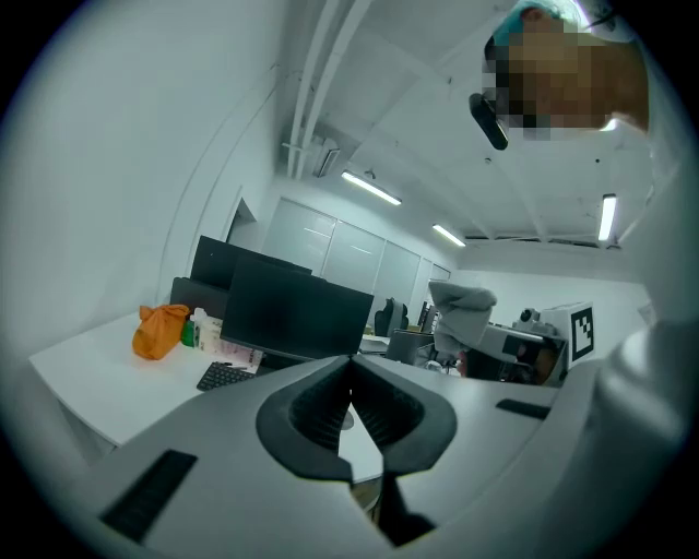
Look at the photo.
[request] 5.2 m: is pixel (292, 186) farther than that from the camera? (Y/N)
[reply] N
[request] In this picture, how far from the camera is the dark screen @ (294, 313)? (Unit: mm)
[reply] I'd estimate 590 mm.
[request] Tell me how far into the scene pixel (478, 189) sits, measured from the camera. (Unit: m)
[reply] I'd estimate 2.461 m.
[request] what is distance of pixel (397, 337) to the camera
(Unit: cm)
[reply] It's about 101.5 cm away.
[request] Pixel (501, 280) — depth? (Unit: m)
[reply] The depth is 3.289 m.
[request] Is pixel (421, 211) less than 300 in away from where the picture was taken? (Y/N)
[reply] Y
